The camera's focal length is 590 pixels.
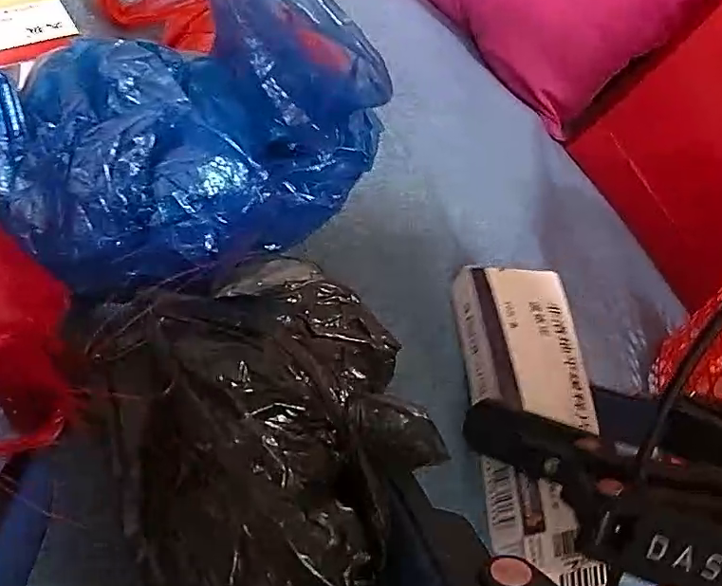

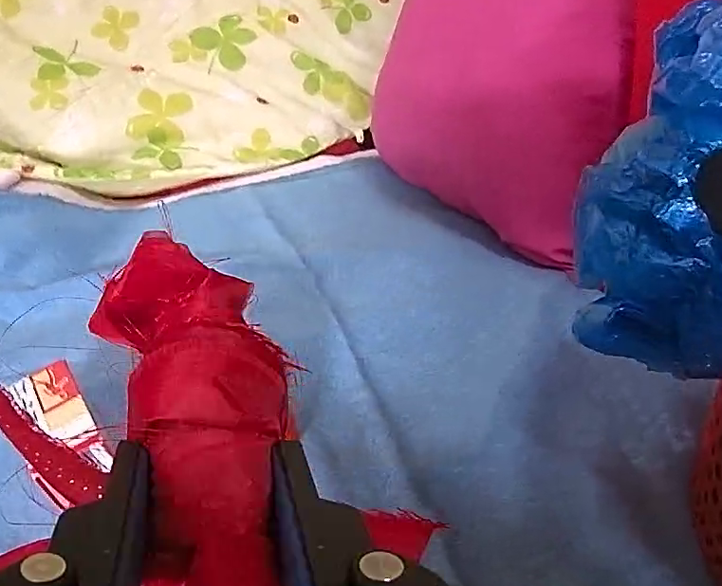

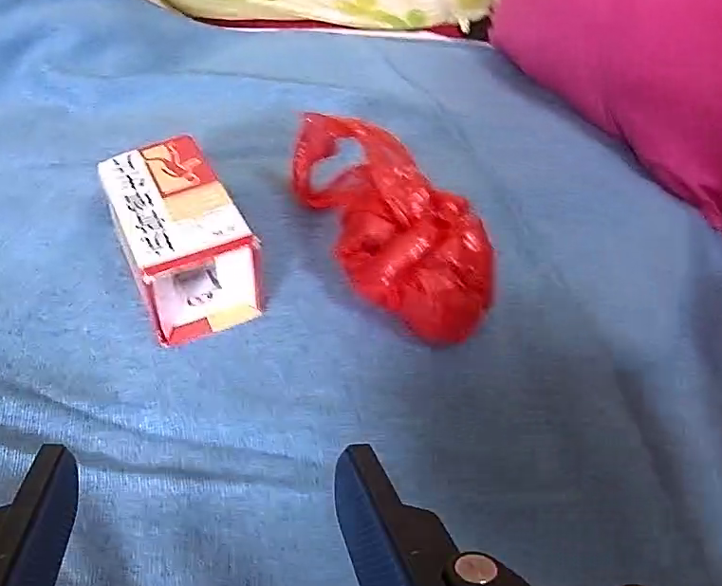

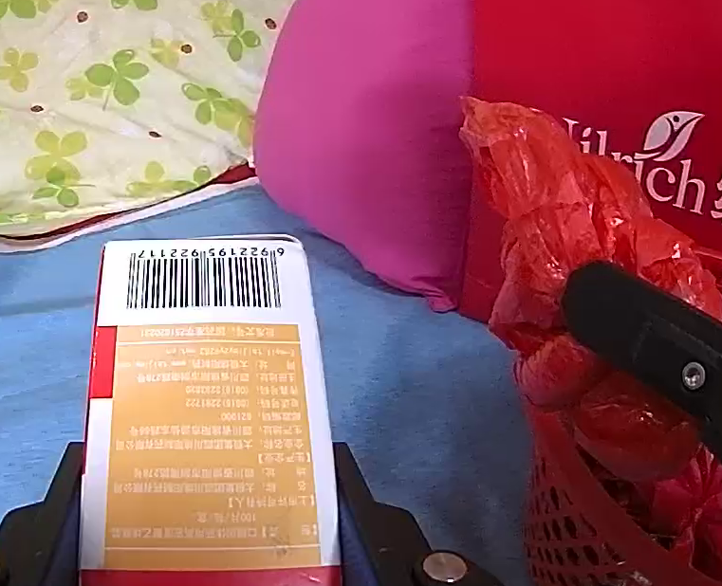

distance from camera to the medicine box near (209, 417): 10.2 centimeters
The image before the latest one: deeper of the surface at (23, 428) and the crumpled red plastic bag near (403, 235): The crumpled red plastic bag near (403, 235)
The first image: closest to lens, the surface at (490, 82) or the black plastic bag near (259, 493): The black plastic bag near (259, 493)
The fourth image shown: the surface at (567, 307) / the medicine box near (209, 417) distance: 8.0 centimeters
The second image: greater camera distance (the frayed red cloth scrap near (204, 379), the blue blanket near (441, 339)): The blue blanket
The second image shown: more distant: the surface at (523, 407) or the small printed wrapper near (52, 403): The surface at (523, 407)
